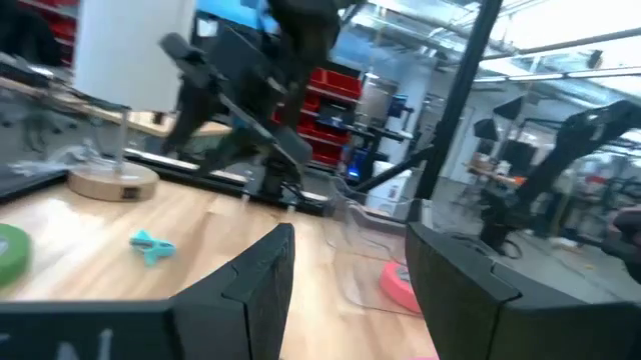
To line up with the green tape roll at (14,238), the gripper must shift left.
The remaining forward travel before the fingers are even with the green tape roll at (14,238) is 217 millimetres.
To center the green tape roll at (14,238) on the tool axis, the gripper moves 354 millimetres left and 124 millimetres down.
